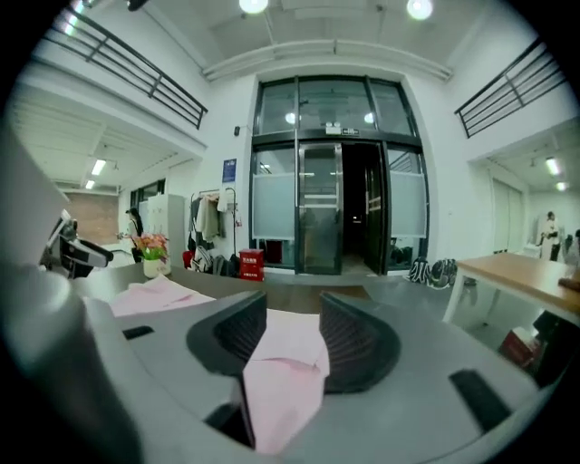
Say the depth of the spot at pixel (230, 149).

It's about 2.29m away.

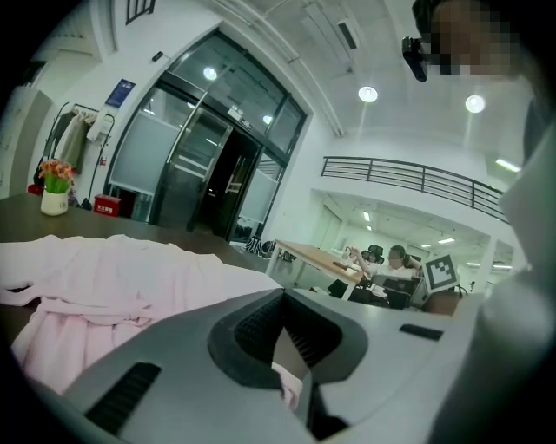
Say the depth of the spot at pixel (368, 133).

It's about 3.36m away.

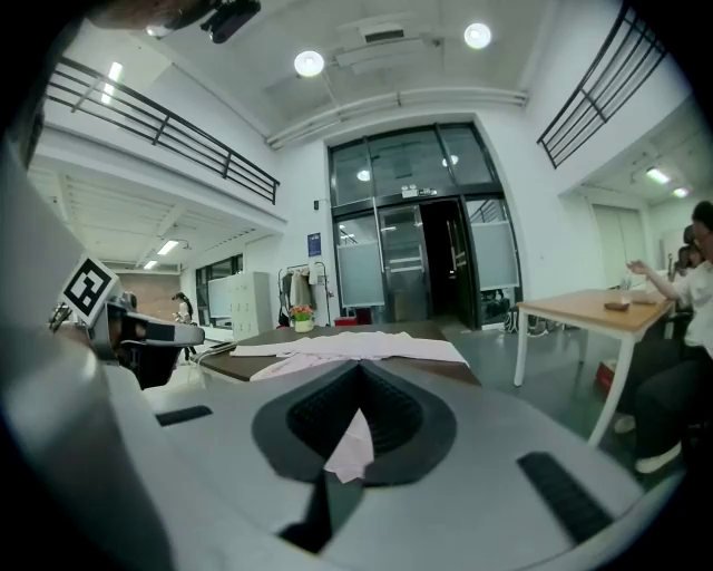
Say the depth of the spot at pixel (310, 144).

It's about 3.29m away.

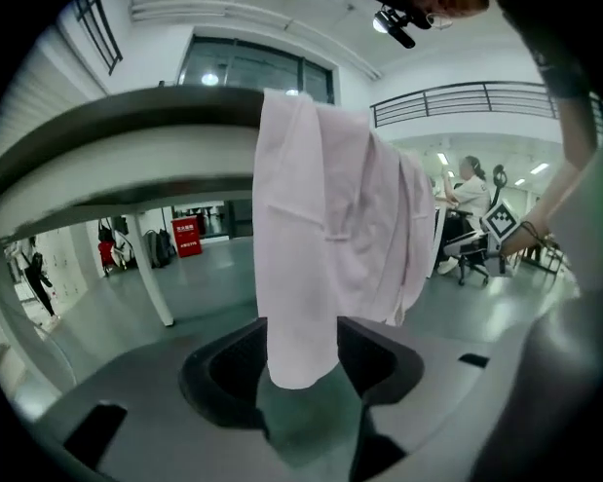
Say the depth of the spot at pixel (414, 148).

It's about 3.30m away.

